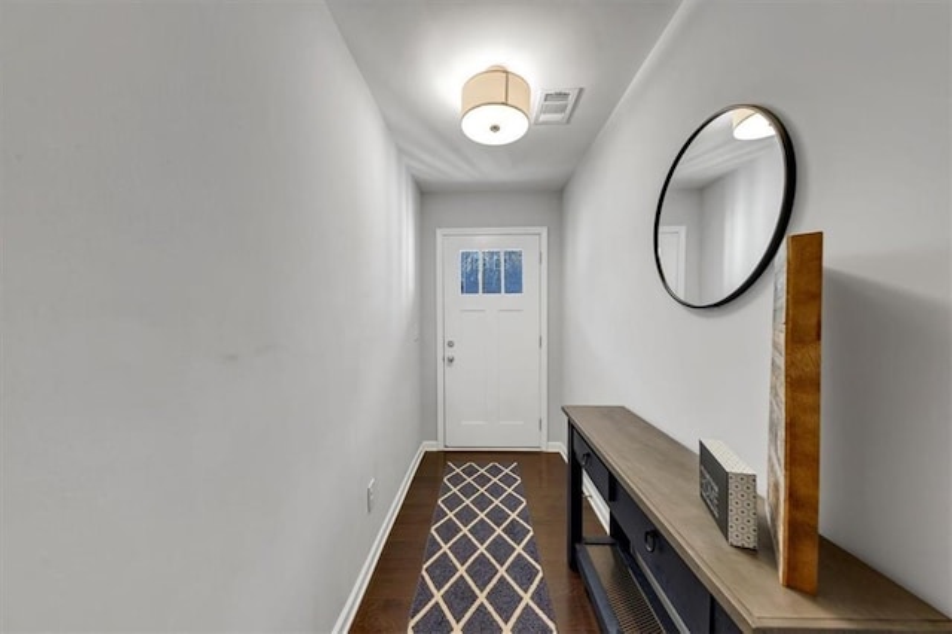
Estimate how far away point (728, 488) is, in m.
0.83
